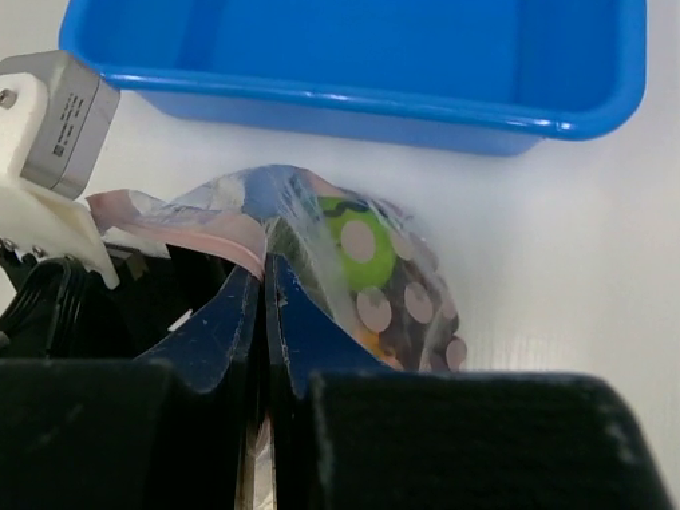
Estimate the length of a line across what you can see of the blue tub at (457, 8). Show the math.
Physical size ≈ 39.4 cm
Edges: (67, 11), (644, 11)
Apparent size = 644 − 67 = 577 px
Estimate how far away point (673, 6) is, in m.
0.456
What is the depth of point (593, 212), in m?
0.413
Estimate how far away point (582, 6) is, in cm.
37.3
